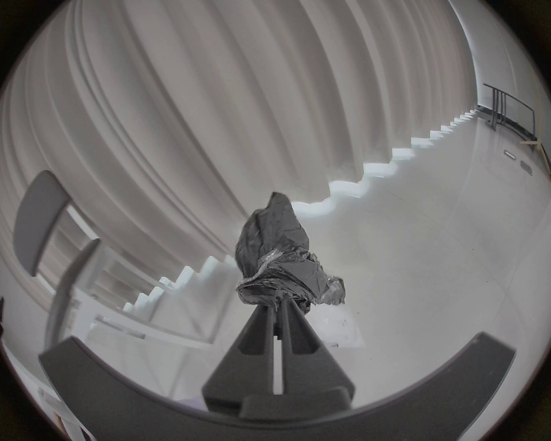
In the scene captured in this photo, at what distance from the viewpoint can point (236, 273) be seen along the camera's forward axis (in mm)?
578

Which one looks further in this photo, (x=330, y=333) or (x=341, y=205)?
(x=341, y=205)

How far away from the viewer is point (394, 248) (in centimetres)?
36.4

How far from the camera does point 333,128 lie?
416 mm

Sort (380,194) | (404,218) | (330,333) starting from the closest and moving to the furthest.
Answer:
(330,333) < (404,218) < (380,194)

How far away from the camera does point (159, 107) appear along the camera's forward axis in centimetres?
27.9

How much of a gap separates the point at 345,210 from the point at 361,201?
80mm

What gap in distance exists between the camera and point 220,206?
0.48m

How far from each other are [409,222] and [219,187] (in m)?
0.65

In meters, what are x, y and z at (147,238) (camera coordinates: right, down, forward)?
(-0.552, 0.069, 0.517)

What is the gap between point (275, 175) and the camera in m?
0.52

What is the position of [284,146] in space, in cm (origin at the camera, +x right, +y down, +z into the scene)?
(3.1, -23.8, 43.5)

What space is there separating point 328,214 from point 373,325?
408 mm

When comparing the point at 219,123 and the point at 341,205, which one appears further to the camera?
the point at 341,205

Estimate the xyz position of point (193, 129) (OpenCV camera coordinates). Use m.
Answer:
(-0.218, -0.247, 0.329)

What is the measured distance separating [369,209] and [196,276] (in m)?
0.81

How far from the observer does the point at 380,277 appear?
335 millimetres

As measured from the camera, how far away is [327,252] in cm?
46.5

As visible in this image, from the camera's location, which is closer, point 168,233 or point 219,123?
point 219,123

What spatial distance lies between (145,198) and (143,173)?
12.7 cm

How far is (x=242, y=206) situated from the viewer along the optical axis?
536 millimetres

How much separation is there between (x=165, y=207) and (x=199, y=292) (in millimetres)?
405

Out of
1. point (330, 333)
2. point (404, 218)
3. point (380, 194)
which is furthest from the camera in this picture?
point (380, 194)
